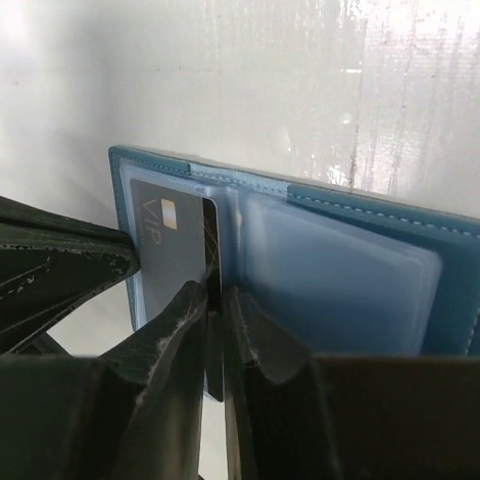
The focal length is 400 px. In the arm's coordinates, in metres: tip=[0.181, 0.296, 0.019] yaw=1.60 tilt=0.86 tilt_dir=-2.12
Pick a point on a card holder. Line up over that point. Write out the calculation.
Card holder: pixel (421, 296)
Going straight down, the gripper lands at: (215, 292)
Gap right in the picture ≈ 0.067 m
Gap up in the picture ≈ 0.025 m
Picture right, in the arm's axes = (cos(yaw), sin(yaw)) = (cos(1.60), sin(1.60)) = (-0.029, 1.000)
Picture up, in the arm's axes = (-sin(yaw), cos(yaw)) = (-1.000, -0.029)
Move = gap right × picture right + gap up × picture up = 0.067 × (-0.029, 1.000) + 0.025 × (-1.000, -0.029) = (-0.027, 0.066) m
Target = tip + move = (0.181, 0.296) + (-0.027, 0.066) = (0.154, 0.362) m
Length of the move = √((-0.027)² + 0.066²) = 0.071 m
Already lined up (within 0.02 m)? 0.071 ≥ 0.02, so no
